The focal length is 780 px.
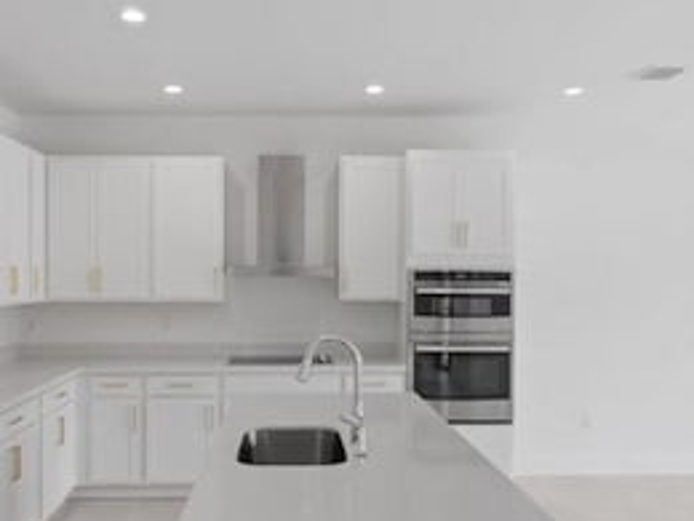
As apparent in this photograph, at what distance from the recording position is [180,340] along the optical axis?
5.67 meters

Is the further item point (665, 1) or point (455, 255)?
point (455, 255)

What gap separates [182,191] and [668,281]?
12.2 feet

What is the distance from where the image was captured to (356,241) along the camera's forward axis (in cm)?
547

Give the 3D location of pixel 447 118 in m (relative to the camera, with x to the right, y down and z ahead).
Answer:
(0.73, -1.04, 5.93)

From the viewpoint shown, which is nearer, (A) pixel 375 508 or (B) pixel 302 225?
(A) pixel 375 508

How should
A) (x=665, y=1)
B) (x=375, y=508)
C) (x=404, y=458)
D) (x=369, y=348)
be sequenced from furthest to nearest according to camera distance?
(x=369, y=348) > (x=665, y=1) > (x=404, y=458) > (x=375, y=508)

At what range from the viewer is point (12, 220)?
15.0ft

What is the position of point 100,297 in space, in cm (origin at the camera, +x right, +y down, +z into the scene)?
(-172, 27, 530)

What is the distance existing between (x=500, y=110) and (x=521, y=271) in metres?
1.21

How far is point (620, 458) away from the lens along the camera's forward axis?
235 inches

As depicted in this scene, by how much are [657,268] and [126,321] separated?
13.3ft

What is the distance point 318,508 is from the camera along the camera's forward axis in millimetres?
1856

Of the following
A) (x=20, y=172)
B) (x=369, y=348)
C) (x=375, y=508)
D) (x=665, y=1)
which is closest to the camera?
(x=375, y=508)

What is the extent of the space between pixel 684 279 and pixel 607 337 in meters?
0.74

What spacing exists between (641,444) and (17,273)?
4.67 meters

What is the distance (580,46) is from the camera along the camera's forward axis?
13.9ft

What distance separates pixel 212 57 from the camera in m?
4.25

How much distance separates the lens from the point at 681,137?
6173 mm

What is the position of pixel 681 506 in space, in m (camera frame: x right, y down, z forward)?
(2.19, 1.63, 5.17)

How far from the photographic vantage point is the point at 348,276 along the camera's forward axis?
546cm

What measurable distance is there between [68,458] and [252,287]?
1.80 m
